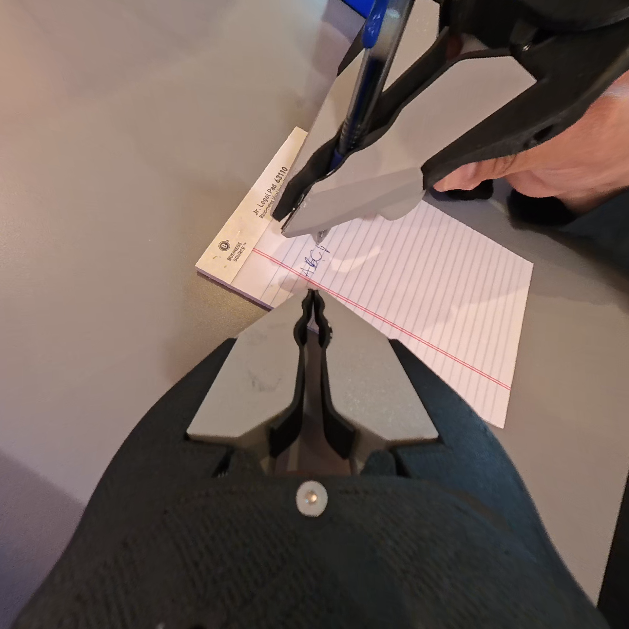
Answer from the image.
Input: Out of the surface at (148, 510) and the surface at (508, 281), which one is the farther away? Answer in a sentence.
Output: The farther one is the surface at (508, 281).
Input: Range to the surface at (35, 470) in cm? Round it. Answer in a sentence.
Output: It's 11 centimeters away.
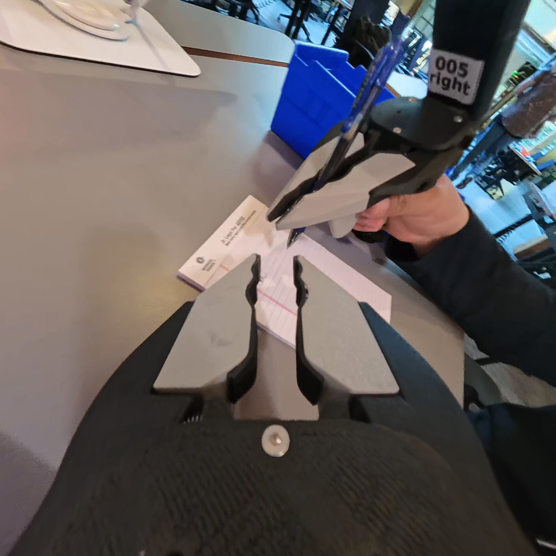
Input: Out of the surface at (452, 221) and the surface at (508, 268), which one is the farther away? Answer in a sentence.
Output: The farther one is the surface at (508, 268).
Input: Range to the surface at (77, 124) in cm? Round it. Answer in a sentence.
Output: It's 20 centimeters away.
